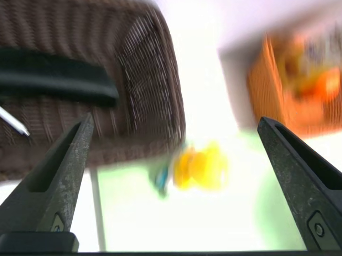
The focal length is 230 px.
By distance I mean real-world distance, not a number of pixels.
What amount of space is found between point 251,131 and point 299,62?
0.475 feet

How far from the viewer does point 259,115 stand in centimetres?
46.1

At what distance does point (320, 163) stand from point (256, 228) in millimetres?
364

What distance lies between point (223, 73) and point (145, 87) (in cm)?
21.4

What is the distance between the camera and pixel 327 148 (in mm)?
560

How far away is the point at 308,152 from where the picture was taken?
0.095 metres

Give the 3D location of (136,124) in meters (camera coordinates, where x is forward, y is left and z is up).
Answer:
(0.329, 0.050, 0.006)

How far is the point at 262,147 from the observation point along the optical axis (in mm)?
458

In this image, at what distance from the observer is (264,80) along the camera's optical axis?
1.408 ft

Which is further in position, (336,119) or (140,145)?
(336,119)

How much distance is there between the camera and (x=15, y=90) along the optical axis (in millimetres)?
245

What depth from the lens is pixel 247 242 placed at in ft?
1.275

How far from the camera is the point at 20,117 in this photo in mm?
269

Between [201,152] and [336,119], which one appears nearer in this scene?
[201,152]

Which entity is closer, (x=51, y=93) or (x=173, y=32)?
(x=51, y=93)

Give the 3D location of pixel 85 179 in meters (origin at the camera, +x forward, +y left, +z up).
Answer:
(0.300, 0.114, -0.068)

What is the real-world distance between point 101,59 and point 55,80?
94 mm
